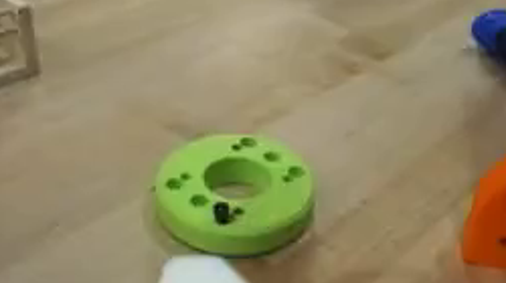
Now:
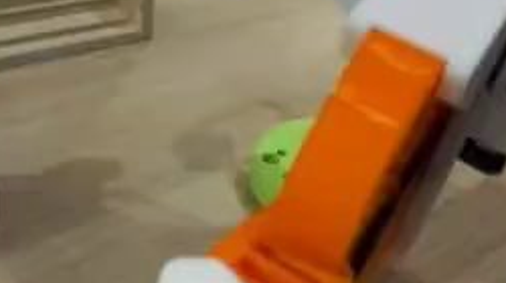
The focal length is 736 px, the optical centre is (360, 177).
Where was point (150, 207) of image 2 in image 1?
[54, 252]
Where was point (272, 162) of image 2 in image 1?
[176, 188]
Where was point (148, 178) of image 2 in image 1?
[49, 222]
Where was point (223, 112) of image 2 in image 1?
[123, 141]
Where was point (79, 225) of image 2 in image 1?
out of view
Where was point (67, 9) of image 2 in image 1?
out of view
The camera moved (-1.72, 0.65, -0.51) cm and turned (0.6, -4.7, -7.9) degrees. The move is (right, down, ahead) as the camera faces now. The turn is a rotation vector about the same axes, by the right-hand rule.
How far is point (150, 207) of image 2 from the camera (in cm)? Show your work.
Same point in image 1: (54, 252)
Lens distortion: small
Corrected for the turn = (54, 252) rotated by (-0.6, 4.7, 7.9) degrees = (115, 220)
Parallax in x = 115 - 150 = -35 px
Pixels from centre = 115 - 360 = -245 px
Depth = (focal length * move right - pixels from centre * move ahead) / parallax = (736 * (-1.72) - (-245) * (-0.51)) / (-35) = (-1265.92 - 124.95) / (-35) = -1390.87 / (-35) = 39.7 cm
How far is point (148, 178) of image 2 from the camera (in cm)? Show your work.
Same point in image 1: (49, 222)
Lens distortion: small
Corrected for the turn = (49, 222) rotated by (-0.6, 4.7, 7.9) degrees = (114, 190)
Parallax in x = 114 - 148 = -34 px
Pixels from centre = 114 - 360 = -246 px
Depth = (focal length * move right - pixels from centre * move ahead) / parallax = (736 * (-1.72) - (-246) * (-0.51)) / (-34) = (-1265.92 - 125.46) / (-34) = -1391.38 / (-34) = 40.9 cm
